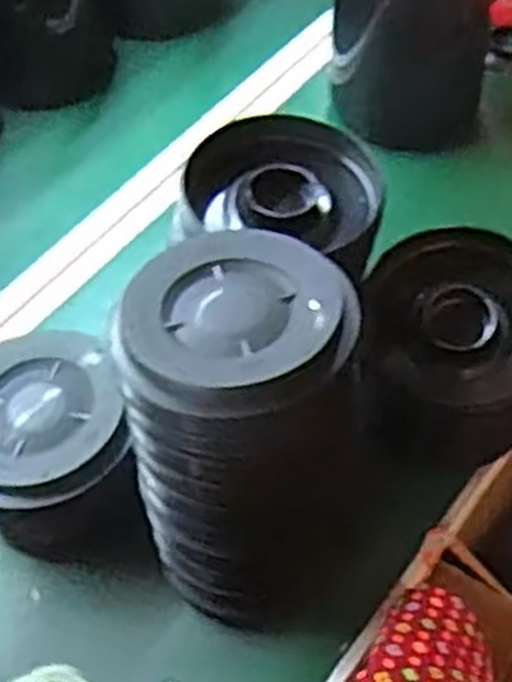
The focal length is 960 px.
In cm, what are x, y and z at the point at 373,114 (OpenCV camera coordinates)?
(10.1, -19.5, 82.4)

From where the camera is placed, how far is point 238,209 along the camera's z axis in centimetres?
59.2

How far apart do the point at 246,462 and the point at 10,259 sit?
0.301 meters

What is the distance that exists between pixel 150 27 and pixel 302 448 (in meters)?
0.496

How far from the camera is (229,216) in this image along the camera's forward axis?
594mm

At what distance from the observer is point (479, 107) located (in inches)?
33.12

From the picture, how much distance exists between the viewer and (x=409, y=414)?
61.5 centimetres

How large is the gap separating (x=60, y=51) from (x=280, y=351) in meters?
0.512

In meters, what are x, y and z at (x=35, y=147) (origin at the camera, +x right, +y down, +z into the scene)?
(-0.192, -0.168, 0.840)

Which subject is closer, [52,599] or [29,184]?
[52,599]

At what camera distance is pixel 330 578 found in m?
0.625

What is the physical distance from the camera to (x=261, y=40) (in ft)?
3.022

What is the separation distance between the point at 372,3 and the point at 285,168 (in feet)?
0.746

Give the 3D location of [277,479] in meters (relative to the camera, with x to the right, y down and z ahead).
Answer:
(0.013, 0.087, 0.604)

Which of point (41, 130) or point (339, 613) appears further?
point (41, 130)

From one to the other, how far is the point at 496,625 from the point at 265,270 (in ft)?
0.945

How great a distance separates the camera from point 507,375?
2.006ft

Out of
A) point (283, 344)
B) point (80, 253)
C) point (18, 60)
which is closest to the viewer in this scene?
point (283, 344)

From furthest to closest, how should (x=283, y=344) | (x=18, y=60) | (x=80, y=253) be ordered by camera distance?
(x=18, y=60), (x=80, y=253), (x=283, y=344)

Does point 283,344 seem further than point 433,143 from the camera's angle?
No

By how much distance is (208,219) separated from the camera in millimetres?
593

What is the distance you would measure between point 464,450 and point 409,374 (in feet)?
0.209

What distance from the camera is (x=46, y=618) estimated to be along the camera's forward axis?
59.8 cm
